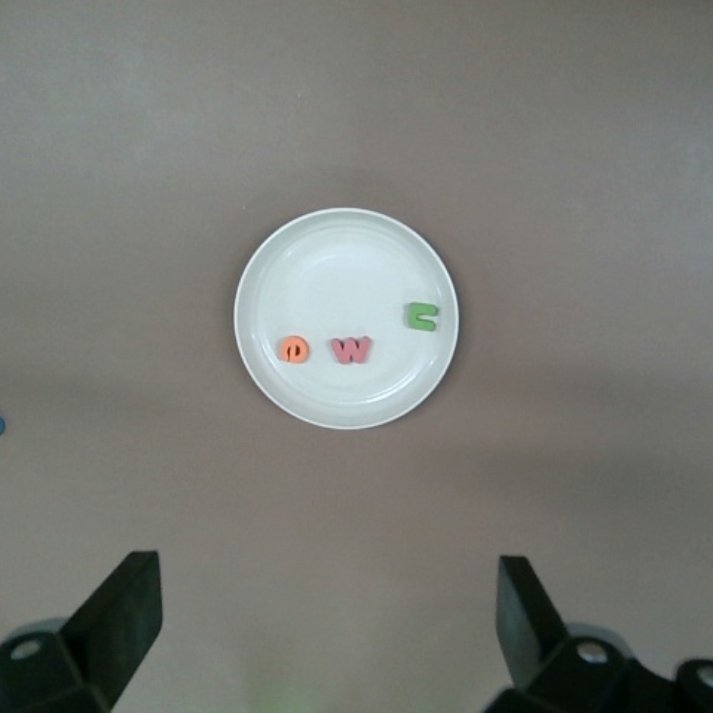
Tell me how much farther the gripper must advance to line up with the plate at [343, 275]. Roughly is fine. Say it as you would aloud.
Three hundred sixty-six millimetres.
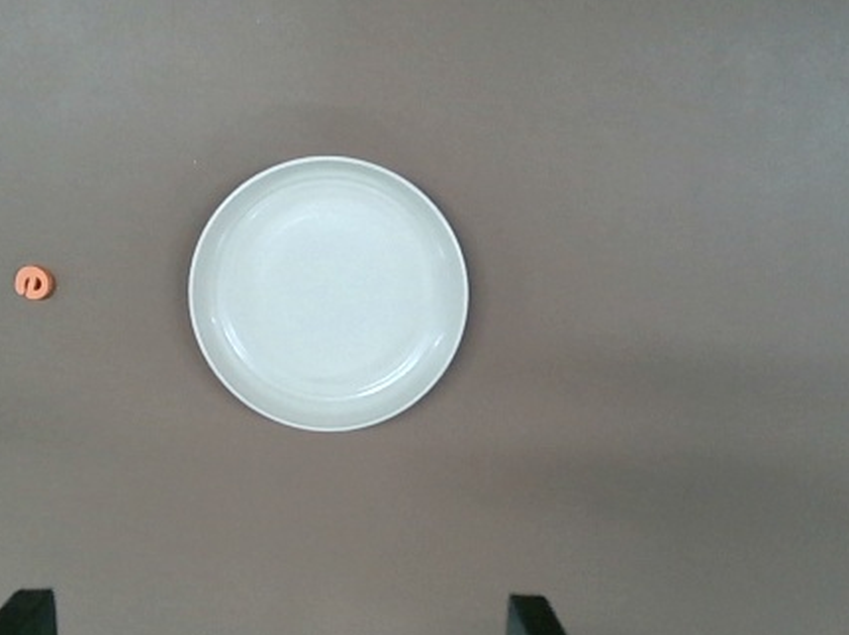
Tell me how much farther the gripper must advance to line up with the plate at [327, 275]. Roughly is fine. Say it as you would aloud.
Four hundred six millimetres.
